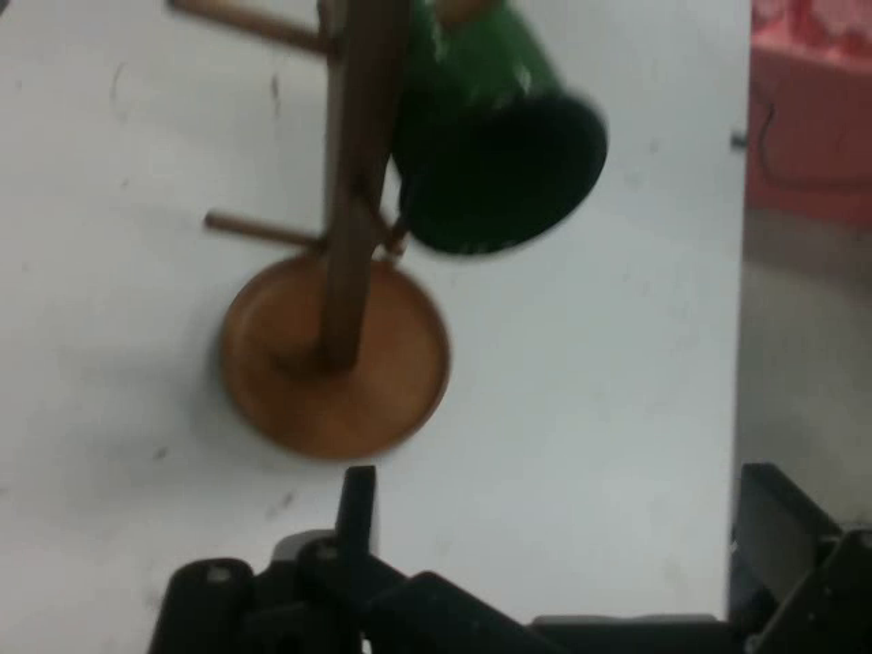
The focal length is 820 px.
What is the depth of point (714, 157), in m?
0.67
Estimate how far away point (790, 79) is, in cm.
113.5
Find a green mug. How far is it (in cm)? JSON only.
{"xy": [500, 153], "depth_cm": 37.6}
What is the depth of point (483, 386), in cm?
55.3
